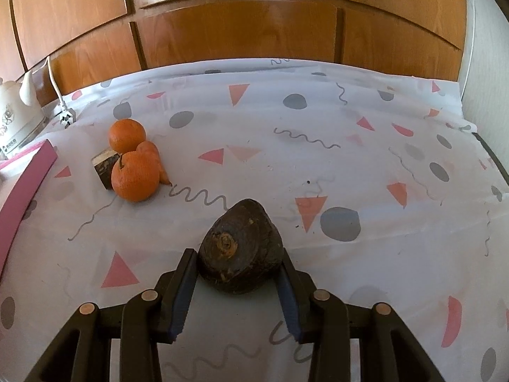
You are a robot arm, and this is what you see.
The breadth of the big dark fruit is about 0.045 m.
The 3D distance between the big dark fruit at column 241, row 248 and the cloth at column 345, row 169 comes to 0.123 m.
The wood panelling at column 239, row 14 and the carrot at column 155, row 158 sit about 0.316 m from each other.
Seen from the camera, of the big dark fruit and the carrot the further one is the carrot.
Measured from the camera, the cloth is 0.166 m away.
